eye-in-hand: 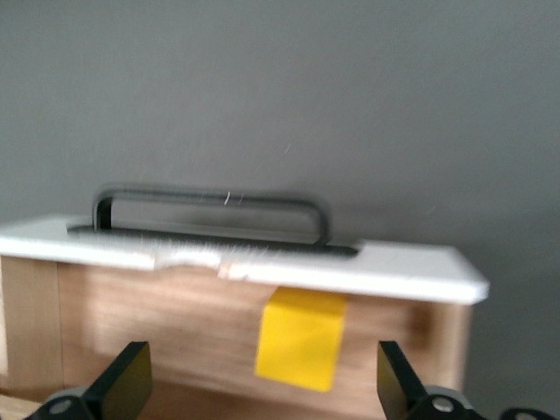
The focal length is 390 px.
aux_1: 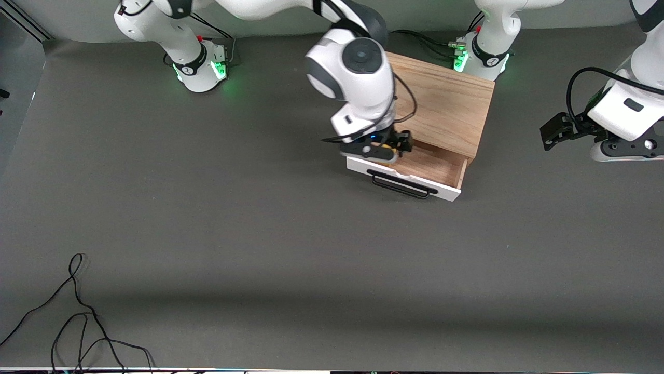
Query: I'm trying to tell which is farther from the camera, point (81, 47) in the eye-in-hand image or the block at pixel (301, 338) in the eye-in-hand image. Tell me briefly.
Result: That's point (81, 47) in the eye-in-hand image.
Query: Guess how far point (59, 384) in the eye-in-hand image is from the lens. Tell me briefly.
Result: Roughly 32.3 centimetres.
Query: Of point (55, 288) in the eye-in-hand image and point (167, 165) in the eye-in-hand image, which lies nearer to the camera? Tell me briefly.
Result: Pretty sure it's point (55, 288) in the eye-in-hand image.
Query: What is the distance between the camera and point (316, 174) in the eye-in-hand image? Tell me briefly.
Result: I'd estimate 38.4 centimetres.
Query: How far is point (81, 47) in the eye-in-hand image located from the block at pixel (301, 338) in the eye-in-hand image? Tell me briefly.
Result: Approximately 37.7 centimetres.
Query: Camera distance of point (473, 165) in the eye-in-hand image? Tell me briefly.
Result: Close to 35.7 centimetres.
